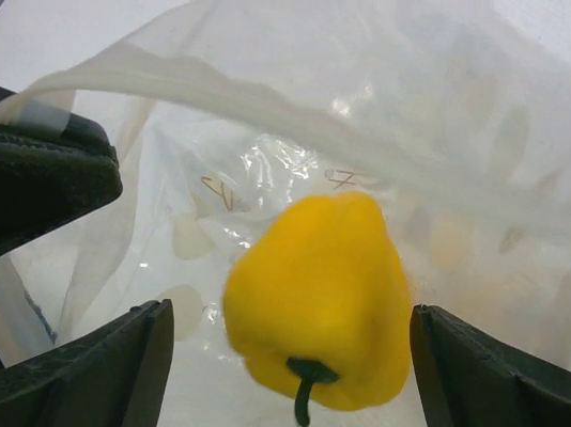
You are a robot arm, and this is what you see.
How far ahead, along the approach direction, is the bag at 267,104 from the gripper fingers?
218 millimeters
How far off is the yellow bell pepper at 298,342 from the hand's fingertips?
10 millimeters
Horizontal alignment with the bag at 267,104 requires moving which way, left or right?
Left
